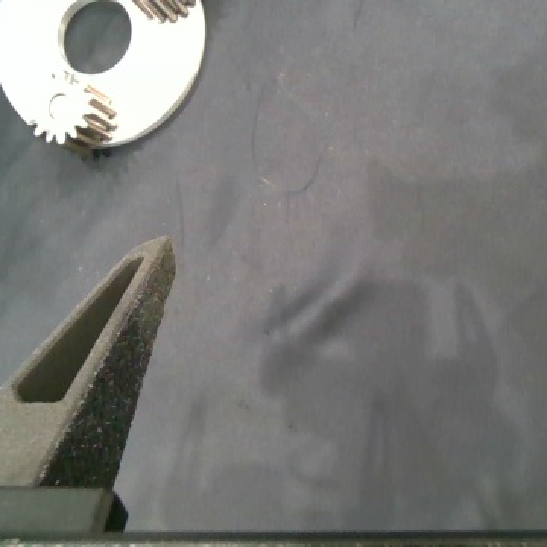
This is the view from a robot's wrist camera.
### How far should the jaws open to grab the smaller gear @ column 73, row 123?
1.8 inches or so.

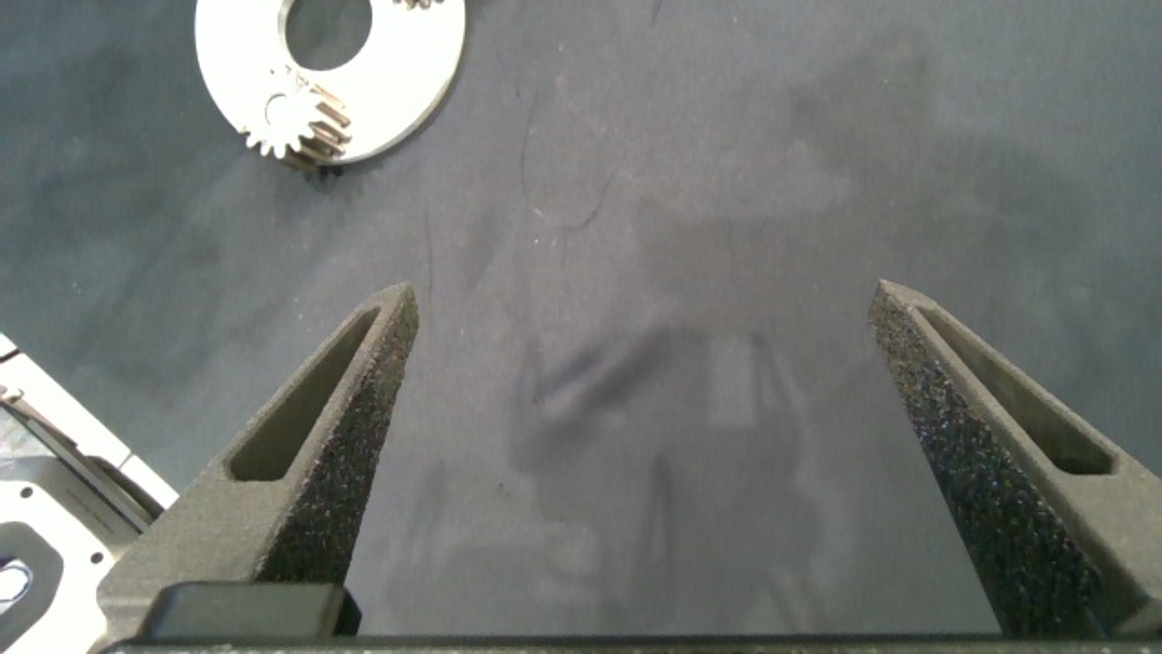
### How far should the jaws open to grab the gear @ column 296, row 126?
1.8 inches or so.

